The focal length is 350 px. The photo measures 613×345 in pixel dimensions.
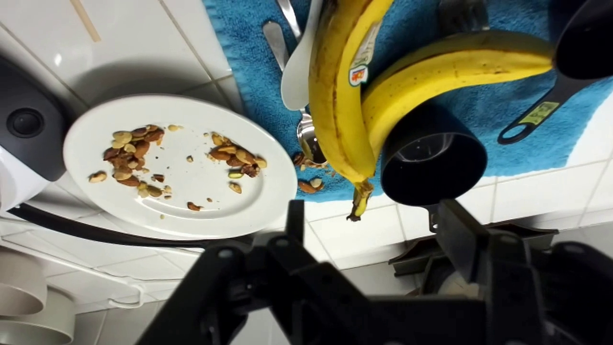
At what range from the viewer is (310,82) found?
232mm

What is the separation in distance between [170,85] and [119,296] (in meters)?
0.48

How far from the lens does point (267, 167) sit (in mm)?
331

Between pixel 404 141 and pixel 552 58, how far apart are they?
104mm

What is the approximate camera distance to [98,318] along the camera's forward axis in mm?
644

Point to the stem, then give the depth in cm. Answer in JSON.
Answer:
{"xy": [361, 197], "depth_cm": 27.7}

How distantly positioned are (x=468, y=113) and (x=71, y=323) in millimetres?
651

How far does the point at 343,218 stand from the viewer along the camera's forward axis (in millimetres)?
435

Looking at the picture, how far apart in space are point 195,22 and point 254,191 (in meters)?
0.18

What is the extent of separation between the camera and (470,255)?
0.14 m

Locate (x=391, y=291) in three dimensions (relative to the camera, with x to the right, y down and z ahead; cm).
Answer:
(11.9, 16.8, 50.6)

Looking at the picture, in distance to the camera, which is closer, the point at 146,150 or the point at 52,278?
the point at 146,150

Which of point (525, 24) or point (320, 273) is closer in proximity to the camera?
point (320, 273)

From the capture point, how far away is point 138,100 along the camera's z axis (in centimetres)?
26.0

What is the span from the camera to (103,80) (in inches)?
10.76

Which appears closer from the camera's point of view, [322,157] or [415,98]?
[415,98]

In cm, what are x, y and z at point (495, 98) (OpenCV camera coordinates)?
(15.2, -6.2, 28.7)

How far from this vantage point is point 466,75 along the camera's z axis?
223 mm
